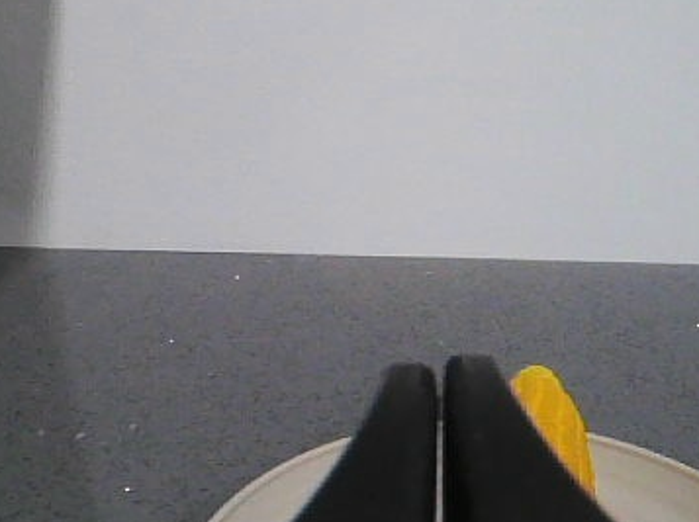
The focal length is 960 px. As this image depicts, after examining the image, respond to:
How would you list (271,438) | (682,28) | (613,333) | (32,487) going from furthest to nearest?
(682,28)
(613,333)
(271,438)
(32,487)

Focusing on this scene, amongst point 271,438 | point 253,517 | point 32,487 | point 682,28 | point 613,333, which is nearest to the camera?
point 253,517

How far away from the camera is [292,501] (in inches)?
13.86

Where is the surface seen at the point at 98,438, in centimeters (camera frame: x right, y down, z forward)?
(-10.8, 7.7, 44.0)

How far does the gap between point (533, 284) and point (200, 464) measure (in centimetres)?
27.8

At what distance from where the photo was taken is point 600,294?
0.605 m

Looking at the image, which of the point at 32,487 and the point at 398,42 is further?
the point at 398,42

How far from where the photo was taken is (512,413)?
0.329 feet

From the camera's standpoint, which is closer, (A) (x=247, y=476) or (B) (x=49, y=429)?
(A) (x=247, y=476)

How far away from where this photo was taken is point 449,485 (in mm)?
101

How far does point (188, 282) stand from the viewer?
0.623m

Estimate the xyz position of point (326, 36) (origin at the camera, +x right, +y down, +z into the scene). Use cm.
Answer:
(-1.7, -15.0, 63.8)

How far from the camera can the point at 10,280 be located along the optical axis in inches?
24.74

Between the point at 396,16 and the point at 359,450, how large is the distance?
0.567 m

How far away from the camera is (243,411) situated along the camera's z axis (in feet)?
1.515

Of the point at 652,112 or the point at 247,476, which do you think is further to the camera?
the point at 652,112

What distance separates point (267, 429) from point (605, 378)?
0.179m

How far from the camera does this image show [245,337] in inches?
21.47

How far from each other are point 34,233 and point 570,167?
1.235 ft

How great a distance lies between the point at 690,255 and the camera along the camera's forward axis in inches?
26.48

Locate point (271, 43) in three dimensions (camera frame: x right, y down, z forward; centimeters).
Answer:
(-5.3, -14.5, 64.2)

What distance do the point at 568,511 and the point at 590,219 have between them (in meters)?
0.608

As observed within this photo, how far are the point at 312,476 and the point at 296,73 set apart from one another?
351mm
